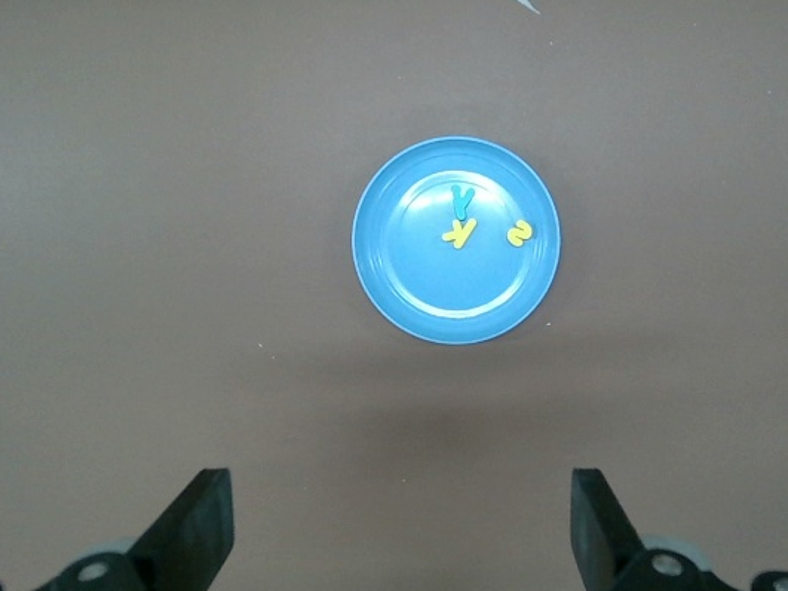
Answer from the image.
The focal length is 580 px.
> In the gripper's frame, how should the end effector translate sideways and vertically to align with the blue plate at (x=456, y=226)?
right: 26 millimeters / up: 63 millimeters
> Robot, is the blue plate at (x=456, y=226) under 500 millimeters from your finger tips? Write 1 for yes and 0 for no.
1
